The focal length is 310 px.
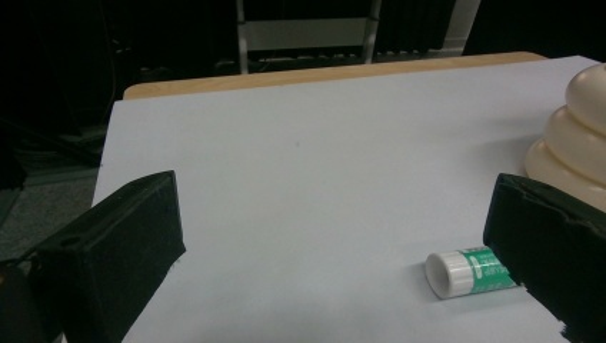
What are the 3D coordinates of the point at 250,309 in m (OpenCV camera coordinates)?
(-0.030, 0.078, 0.175)

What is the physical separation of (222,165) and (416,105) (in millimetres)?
254

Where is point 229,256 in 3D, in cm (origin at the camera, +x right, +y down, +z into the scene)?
(-4.8, 5.5, 20.2)

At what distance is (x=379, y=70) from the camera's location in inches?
21.02

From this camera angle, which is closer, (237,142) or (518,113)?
(237,142)

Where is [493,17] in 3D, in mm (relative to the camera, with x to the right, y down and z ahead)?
(640, -518, 1033)

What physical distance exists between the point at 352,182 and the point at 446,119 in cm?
17.5

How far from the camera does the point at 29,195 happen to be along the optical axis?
3.601 feet

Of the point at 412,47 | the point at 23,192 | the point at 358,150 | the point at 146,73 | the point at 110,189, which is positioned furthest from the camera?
the point at 412,47

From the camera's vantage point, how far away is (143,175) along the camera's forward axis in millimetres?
261

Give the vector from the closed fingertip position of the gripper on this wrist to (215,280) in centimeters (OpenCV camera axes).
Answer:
(-6.3, 5.9, 7.4)

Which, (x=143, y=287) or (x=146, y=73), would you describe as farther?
(x=146, y=73)

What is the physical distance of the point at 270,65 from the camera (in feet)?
6.597

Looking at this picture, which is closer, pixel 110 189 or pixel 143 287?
pixel 143 287

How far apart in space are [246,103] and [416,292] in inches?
10.77

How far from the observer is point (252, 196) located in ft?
0.809

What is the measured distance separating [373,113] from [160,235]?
0.323 metres

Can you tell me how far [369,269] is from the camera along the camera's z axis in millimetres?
199

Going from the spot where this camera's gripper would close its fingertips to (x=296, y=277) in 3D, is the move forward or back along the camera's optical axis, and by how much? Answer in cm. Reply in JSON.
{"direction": "forward", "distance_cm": 7.8}

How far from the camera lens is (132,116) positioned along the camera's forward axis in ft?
1.094

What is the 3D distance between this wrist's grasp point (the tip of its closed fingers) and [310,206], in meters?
0.129

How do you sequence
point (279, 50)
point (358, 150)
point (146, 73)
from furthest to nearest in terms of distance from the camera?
point (279, 50) > point (146, 73) > point (358, 150)

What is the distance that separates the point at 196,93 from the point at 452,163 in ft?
0.989

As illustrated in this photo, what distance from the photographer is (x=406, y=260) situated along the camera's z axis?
20.6 centimetres

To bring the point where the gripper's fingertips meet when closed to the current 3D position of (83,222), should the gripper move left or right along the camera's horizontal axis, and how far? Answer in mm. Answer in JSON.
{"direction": "left", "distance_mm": 54}

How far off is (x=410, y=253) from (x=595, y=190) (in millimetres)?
149

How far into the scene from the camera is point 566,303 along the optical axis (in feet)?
0.203
